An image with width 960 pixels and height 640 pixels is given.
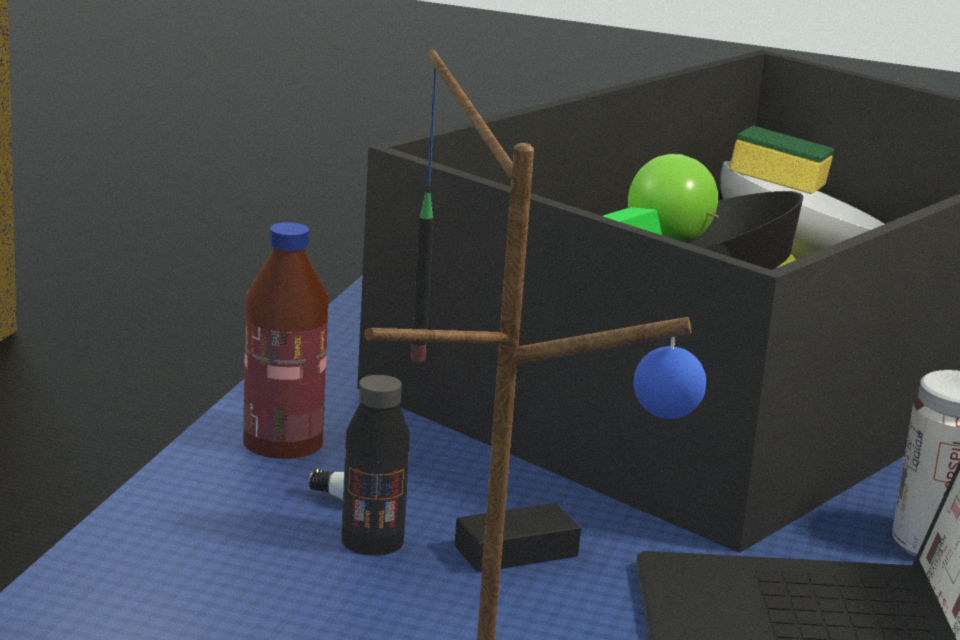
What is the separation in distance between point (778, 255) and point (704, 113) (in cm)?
34.6

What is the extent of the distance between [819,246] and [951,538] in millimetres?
533

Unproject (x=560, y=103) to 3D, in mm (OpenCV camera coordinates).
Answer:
(74, -200, 1738)

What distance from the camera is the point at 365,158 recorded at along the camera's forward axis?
4655 millimetres

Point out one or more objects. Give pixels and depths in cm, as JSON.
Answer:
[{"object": "sponge", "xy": [781, 159], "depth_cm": 182.1}, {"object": "bottle", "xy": [376, 470], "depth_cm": 134.5}]

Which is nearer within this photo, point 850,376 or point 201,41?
point 850,376

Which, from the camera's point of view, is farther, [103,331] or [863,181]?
[103,331]

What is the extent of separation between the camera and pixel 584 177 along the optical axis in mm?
1797

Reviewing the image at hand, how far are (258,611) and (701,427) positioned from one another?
35.9 centimetres

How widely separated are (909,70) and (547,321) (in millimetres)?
4700

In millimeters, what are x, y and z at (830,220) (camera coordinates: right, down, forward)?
(334, -95, 1795)

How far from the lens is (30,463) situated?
298.8 cm

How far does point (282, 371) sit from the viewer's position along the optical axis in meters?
1.480

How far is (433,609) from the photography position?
4.280 ft

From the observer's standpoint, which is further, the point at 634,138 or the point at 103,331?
the point at 103,331

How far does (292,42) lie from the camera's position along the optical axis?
5.733 meters

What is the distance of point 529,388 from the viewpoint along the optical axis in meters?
1.512

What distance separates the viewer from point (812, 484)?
1472 mm
